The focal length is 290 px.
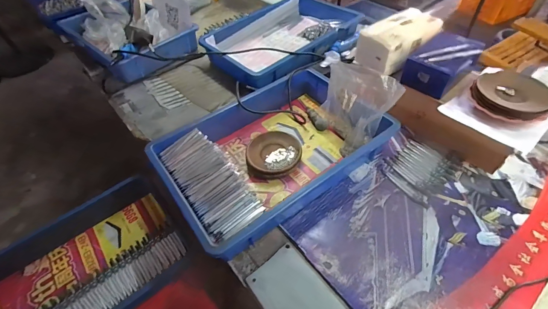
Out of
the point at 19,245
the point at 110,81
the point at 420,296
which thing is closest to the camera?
the point at 420,296

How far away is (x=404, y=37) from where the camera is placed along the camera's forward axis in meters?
0.58

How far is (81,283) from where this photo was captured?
0.60 meters

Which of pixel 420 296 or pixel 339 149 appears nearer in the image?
pixel 420 296

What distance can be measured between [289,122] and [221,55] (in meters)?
0.28

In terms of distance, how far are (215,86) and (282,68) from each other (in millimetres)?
194

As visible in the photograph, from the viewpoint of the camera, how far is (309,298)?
435 mm

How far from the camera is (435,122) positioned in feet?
2.00

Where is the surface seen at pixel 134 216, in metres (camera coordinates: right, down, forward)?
(-0.349, 0.155, 0.718)

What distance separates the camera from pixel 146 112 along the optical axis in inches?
29.49

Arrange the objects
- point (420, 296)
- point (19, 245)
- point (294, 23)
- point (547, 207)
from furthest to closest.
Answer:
point (294, 23) → point (19, 245) → point (547, 207) → point (420, 296)

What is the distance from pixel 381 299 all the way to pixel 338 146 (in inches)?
12.07

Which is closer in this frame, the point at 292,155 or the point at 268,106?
the point at 292,155

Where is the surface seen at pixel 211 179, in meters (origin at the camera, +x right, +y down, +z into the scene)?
(-0.114, 0.045, 0.524)

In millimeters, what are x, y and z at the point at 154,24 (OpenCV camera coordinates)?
(-380, -413, 914)

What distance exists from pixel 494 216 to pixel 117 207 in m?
0.82

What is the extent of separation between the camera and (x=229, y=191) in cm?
51.4

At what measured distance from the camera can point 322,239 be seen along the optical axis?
500 mm

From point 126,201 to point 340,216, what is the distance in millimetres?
546

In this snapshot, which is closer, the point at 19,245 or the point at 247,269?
the point at 247,269

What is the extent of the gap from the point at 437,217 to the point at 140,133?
670mm

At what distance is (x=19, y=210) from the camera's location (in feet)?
3.84

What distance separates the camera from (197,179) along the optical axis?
0.53 meters
